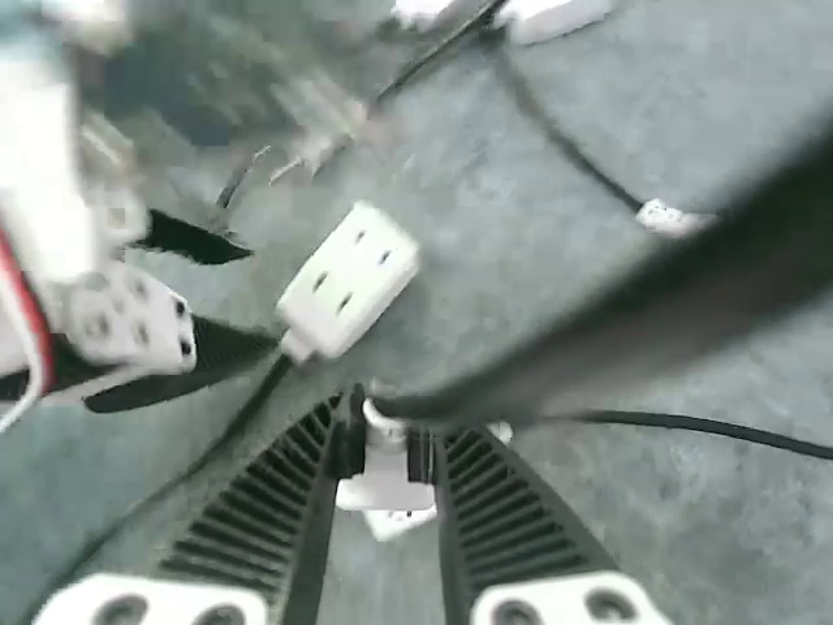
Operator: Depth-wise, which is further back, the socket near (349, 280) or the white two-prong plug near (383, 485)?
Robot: The farther one is the socket.
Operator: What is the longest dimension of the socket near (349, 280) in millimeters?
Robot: Around 65 millimetres, longest side.
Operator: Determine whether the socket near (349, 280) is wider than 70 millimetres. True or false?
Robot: false
